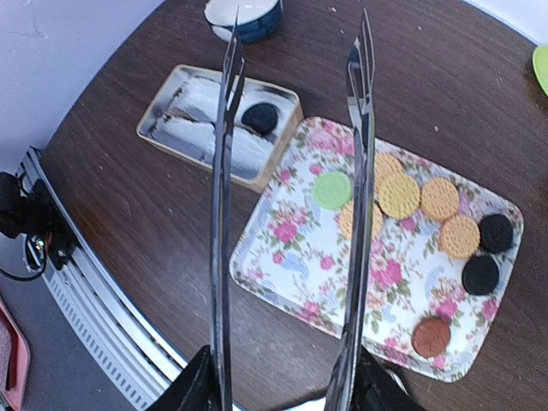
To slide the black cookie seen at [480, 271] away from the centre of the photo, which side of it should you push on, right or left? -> left
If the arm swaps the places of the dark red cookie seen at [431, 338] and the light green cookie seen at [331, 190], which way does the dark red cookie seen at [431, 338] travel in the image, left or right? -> left
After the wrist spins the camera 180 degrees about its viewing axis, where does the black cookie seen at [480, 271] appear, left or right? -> left
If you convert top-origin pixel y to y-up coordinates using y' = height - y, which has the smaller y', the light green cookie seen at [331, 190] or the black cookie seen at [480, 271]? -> the black cookie
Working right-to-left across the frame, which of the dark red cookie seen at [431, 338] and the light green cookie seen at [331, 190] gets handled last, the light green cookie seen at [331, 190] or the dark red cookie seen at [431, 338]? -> the light green cookie
